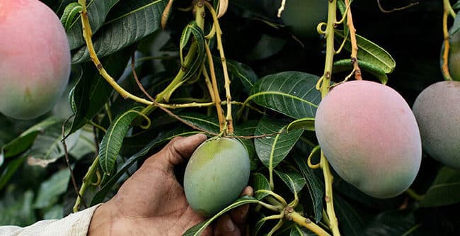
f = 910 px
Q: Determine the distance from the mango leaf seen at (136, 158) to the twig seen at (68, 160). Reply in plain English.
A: Around 8.4 centimetres.
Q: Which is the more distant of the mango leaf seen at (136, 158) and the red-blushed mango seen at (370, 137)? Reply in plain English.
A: My answer is the mango leaf.
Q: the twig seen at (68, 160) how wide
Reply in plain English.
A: Looks like 0.3 centimetres.
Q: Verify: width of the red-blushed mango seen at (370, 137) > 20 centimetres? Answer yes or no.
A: no
